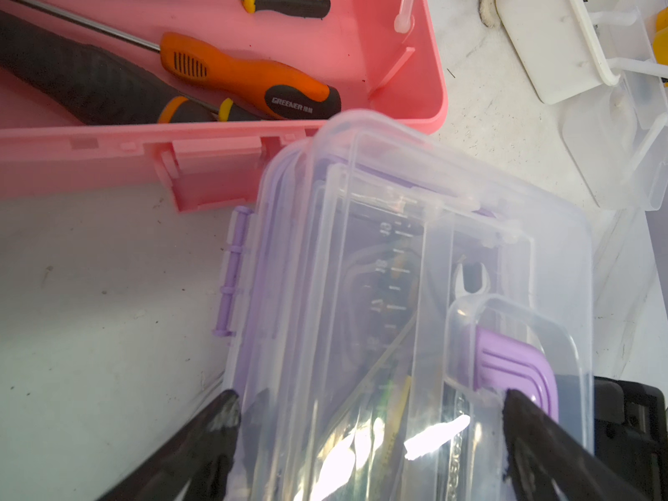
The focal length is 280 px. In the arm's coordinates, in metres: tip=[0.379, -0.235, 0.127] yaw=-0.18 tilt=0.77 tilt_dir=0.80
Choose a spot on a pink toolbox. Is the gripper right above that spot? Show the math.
Pink toolbox: pixel (196, 151)
Spot straight below the gripper: (300, 349)
Error right in the image ≈ -0.062 m
Error up in the image ≈ 0.089 m
Image right, in the arm's axes = (cos(yaw), sin(yaw)) = (cos(-0.18), sin(-0.18)) = (0.984, -0.179)
Image up, in the arm's axes = (-sin(yaw), cos(yaw)) = (0.179, 0.984)
Move = error right × image right + error up × image up = -0.062 × (0.984, -0.179) + 0.089 × (0.179, 0.984) = (-0.045, 0.099) m
Target = tip + move = (0.379, -0.235) + (-0.045, 0.099) = (0.334, -0.136) m
Length of the move = √((-0.045)² + 0.099²) = 0.109 m
Lined up (within 0.02 m)? 0.109 ≥ 0.02, so no
